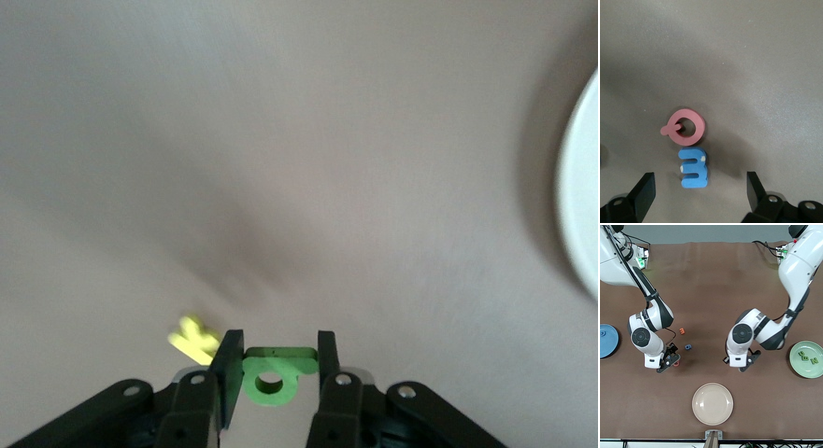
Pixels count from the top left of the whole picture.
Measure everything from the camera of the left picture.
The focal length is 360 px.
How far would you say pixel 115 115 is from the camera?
0.675 ft

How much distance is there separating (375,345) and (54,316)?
20.6cm

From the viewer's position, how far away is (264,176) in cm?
20.9

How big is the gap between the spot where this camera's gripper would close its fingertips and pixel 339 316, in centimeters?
6.8

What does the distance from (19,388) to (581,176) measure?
1.205ft

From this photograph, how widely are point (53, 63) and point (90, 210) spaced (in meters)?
0.084

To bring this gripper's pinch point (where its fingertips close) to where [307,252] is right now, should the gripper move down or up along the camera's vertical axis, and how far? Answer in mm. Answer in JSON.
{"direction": "up", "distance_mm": 48}

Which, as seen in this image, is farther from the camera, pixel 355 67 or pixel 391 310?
pixel 391 310

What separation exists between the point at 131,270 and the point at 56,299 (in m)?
0.055

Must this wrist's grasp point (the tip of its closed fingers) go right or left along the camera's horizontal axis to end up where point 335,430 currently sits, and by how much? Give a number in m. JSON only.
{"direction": "right", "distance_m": 0.018}

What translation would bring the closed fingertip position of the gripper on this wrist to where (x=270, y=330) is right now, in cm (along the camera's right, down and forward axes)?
(-0.9, 0.2, 6.2)

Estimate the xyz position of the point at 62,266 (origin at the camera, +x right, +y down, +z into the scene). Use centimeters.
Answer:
(-15.0, 2.4, 22.4)

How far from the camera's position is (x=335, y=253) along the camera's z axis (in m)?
0.216

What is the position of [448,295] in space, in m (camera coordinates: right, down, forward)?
(0.089, 0.041, 0.218)

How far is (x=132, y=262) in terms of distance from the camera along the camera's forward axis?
0.222m

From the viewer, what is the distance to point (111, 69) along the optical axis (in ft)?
0.660

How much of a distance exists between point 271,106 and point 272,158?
0.028 metres

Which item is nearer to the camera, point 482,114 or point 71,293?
point 482,114

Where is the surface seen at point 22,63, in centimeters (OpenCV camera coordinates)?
(-15.7, -9.3, 20.2)

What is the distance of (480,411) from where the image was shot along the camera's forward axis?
0.760ft

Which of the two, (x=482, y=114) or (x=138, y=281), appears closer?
(x=482, y=114)

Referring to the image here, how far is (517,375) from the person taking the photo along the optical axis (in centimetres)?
22.6

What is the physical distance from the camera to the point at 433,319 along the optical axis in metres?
0.222

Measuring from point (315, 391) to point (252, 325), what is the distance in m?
0.060

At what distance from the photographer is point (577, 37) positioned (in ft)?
0.625
